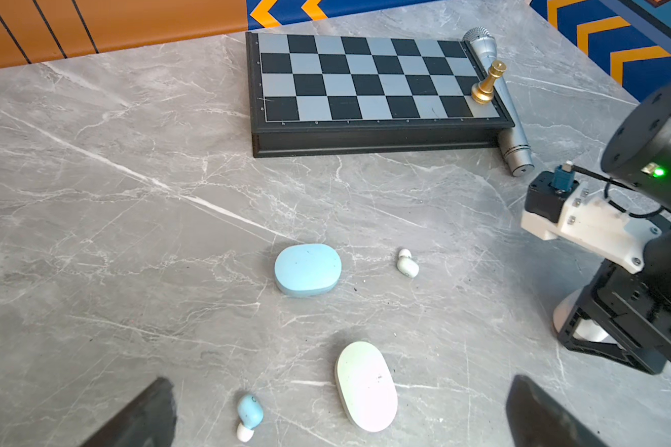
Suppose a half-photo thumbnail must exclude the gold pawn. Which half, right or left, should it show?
Left.
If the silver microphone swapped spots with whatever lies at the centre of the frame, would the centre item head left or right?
Right.
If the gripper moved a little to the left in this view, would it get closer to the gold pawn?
No.
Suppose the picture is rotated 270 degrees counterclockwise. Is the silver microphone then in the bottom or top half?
Bottom.
